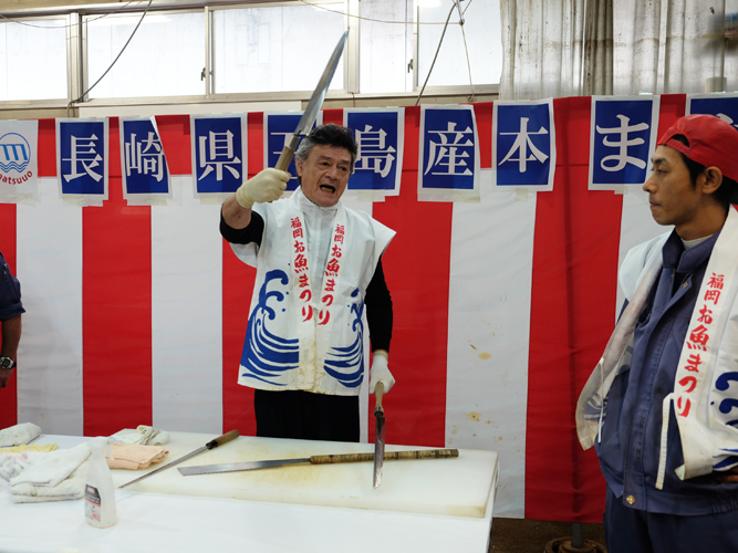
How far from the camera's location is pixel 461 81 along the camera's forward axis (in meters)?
3.84

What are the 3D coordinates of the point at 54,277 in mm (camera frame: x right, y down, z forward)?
(-1512, 3, 2832)

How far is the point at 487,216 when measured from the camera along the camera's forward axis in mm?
2552

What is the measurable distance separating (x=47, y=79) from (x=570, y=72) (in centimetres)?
364

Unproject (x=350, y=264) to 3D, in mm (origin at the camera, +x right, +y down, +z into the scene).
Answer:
(-60, -37, 1876)

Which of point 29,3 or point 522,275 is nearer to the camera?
point 522,275

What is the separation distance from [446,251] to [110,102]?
114 inches

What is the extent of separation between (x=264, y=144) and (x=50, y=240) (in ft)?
3.80

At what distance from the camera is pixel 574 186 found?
2.49 m

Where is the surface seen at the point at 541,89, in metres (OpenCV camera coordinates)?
(0.95, -1.03, 3.30)

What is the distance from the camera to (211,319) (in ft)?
9.03

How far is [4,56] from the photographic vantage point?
441 cm

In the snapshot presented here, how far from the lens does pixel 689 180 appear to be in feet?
4.45

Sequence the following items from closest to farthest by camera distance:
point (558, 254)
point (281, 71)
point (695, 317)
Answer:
point (695, 317) → point (558, 254) → point (281, 71)

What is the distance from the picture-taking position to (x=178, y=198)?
274 centimetres

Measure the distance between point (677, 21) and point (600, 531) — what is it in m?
2.61

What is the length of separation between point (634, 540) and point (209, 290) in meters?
1.99

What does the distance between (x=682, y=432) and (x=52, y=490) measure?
136 cm

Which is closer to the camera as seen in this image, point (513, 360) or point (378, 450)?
point (378, 450)

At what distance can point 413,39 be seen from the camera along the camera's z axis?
3.86m

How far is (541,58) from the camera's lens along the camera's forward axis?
10.8ft

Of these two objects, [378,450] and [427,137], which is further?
[427,137]

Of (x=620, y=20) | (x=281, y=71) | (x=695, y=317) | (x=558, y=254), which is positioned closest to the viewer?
(x=695, y=317)
